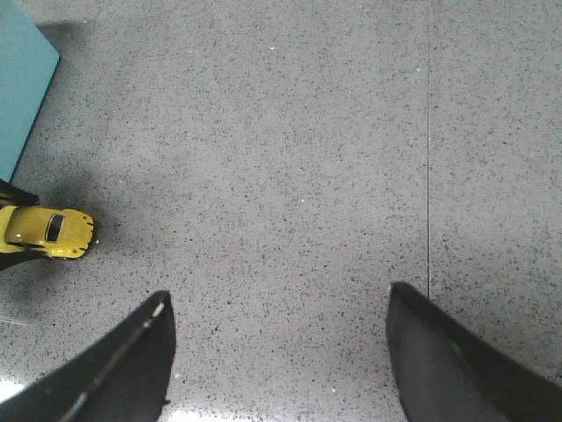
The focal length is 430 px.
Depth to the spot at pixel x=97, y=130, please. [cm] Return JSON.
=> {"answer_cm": 46.9}
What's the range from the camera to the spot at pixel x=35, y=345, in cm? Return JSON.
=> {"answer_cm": 39.1}
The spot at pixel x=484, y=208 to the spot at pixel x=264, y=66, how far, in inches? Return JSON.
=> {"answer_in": 9.9}
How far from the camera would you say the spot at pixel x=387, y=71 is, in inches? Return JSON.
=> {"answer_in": 16.3}
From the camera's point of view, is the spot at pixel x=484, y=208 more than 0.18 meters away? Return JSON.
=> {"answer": true}
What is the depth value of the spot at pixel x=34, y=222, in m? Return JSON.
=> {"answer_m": 0.394}
